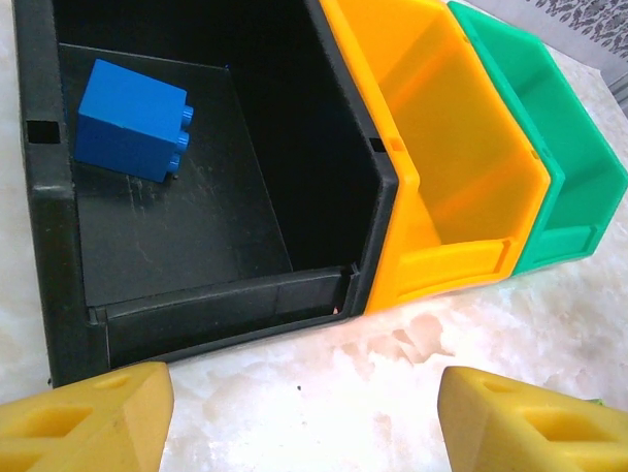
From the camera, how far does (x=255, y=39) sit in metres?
0.220

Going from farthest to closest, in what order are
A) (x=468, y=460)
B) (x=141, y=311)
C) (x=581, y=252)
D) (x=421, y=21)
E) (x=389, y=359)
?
1. (x=581, y=252)
2. (x=421, y=21)
3. (x=389, y=359)
4. (x=141, y=311)
5. (x=468, y=460)

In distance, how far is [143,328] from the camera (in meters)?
0.124

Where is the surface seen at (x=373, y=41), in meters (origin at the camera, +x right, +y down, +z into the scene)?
(0.039, -0.125, 0.262)

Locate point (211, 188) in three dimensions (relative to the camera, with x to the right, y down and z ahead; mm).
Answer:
(-52, -24, 204)

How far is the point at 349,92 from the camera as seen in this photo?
16.8 centimetres

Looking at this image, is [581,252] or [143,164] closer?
[143,164]

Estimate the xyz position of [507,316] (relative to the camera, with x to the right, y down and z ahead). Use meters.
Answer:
(0.135, 0.056, 0.285)

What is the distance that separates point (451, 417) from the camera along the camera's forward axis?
88 millimetres

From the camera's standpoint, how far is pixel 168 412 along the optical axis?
9.2 centimetres

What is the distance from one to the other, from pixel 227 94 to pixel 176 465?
0.192 metres

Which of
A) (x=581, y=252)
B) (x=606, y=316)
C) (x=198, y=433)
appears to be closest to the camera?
(x=198, y=433)

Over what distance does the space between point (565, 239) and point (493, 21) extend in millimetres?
163

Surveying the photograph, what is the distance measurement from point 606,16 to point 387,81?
0.520m

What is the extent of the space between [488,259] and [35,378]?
0.221 meters

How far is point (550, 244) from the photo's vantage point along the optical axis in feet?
0.897

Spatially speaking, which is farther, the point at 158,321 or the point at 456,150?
the point at 456,150

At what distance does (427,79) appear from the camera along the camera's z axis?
277 millimetres

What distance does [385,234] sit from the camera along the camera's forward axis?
6.50 inches

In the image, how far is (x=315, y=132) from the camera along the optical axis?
0.602 ft

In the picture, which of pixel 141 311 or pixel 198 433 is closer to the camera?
pixel 141 311

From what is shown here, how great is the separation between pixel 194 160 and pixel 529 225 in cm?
19.1

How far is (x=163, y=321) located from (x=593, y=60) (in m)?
0.819
